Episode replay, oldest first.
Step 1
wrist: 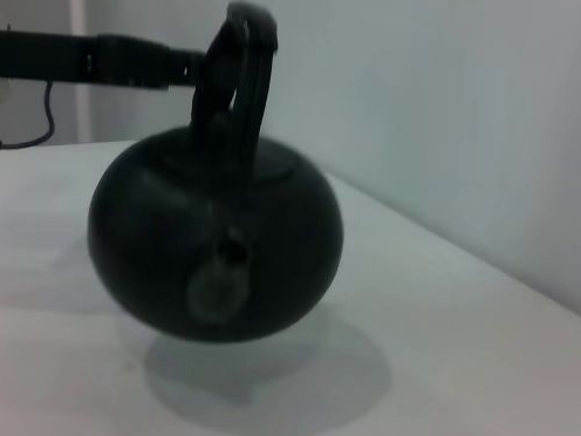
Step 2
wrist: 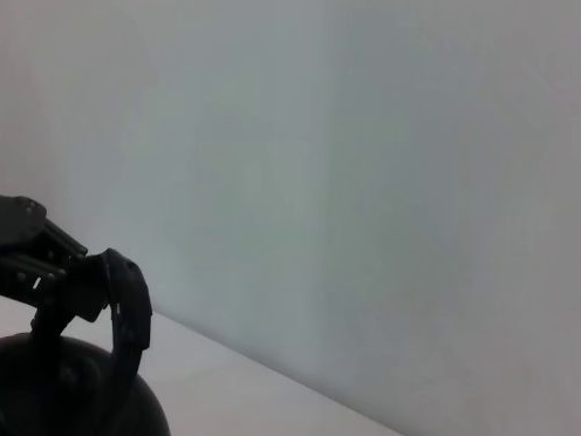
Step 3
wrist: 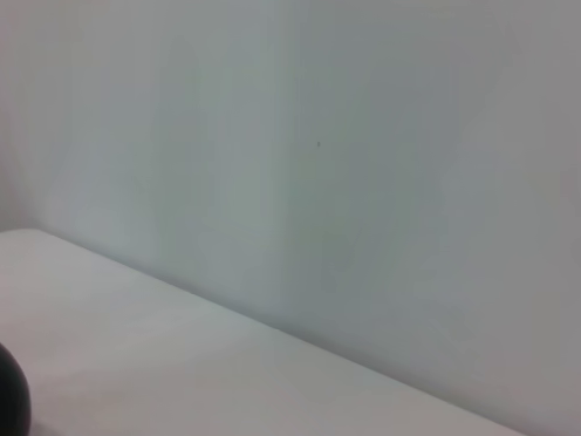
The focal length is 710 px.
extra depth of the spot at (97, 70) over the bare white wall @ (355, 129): 177 mm.
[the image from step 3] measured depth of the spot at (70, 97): 692 mm.
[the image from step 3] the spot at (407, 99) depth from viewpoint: 440 mm.
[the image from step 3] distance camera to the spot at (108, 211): 708 mm.
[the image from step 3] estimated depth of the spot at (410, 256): 470 mm.
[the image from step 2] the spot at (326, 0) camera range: 488 mm.
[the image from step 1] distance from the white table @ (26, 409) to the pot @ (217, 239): 146 mm.
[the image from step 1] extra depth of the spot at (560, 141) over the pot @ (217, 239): 171 mm.
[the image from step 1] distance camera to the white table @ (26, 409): 363 mm.
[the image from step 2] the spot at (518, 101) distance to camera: 408 mm.
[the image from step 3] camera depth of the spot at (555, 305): 412 mm.
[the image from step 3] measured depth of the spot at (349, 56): 459 mm.
